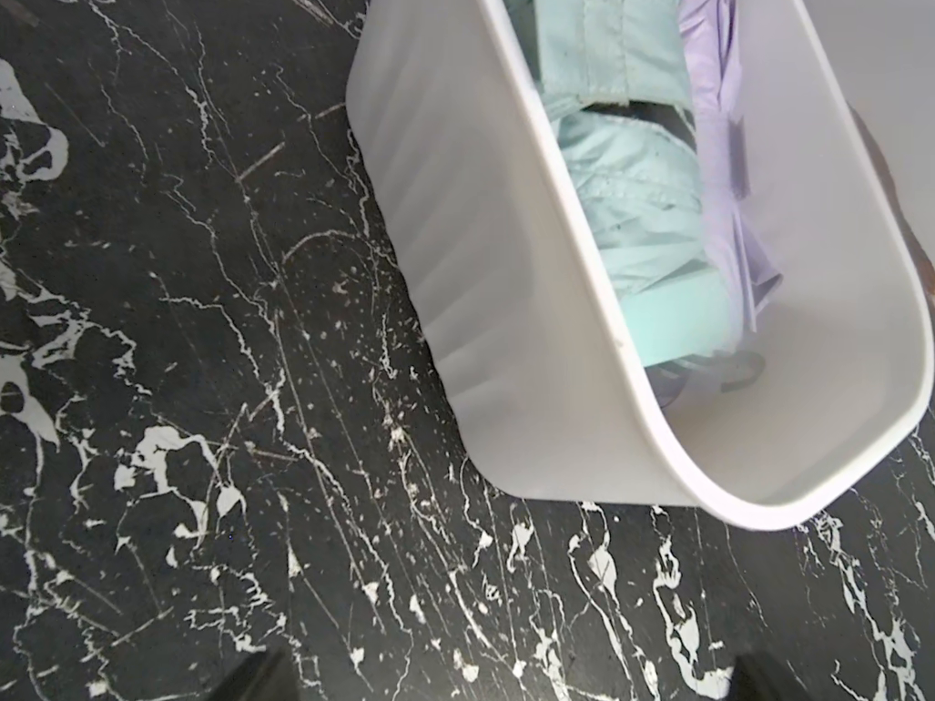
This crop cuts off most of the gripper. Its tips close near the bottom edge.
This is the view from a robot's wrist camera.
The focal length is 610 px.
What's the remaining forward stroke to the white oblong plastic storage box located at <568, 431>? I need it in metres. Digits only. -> 0.097
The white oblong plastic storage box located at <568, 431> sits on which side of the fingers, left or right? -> right
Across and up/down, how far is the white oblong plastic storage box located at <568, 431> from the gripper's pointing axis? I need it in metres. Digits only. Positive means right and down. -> (0.017, 0.024)
